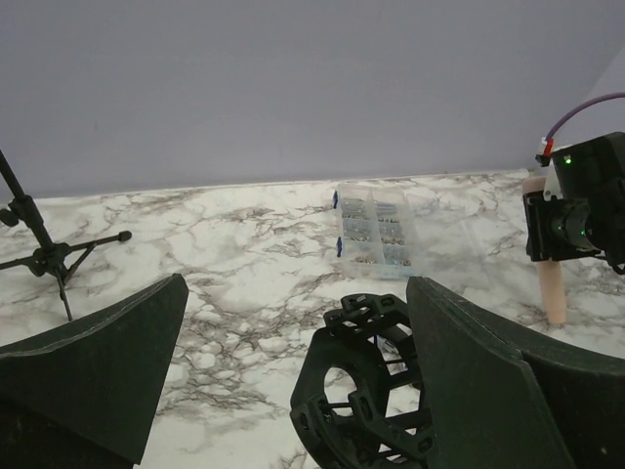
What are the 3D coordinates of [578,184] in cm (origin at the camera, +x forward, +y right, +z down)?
(42.6, 29.7, -6.2)

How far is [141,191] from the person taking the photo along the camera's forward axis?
0.69 meters

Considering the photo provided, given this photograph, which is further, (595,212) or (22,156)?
(22,156)

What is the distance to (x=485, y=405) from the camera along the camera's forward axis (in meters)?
0.08

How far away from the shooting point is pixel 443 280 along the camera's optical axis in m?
0.66

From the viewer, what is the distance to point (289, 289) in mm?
595

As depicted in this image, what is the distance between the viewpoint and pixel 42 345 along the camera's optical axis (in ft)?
0.27

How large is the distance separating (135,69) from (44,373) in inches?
23.30

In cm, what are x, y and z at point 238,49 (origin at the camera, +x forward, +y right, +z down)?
(56.9, -11.4, -28.4)

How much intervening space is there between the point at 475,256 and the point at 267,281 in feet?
1.28

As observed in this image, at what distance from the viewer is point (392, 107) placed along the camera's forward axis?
2.361 ft

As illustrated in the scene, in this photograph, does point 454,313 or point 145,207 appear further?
point 145,207

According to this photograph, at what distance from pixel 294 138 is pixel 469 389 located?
663 millimetres

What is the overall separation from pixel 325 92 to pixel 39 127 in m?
0.45

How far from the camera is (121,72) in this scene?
21.67 inches

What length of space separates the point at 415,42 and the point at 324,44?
159 millimetres

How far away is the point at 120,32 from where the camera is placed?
0.51 meters

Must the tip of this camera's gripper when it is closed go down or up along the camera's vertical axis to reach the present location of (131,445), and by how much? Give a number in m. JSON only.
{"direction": "down", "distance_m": 0.038}

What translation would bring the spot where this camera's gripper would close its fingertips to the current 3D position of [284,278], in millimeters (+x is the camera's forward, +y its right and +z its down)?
(460, -42, 44)

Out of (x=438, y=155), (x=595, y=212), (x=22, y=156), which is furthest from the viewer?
(x=438, y=155)

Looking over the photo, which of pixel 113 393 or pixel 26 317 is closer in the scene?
pixel 113 393

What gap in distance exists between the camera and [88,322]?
0.10m

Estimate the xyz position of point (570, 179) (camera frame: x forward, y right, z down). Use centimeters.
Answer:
(43.1, 29.1, -6.8)

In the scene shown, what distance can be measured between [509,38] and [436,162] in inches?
10.68

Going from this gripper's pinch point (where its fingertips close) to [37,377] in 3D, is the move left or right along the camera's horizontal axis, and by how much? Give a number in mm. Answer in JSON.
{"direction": "left", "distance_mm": 44}

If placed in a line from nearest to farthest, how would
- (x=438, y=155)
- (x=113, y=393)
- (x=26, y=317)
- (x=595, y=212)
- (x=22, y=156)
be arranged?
(x=113, y=393), (x=595, y=212), (x=26, y=317), (x=22, y=156), (x=438, y=155)

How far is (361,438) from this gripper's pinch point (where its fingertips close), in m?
0.09
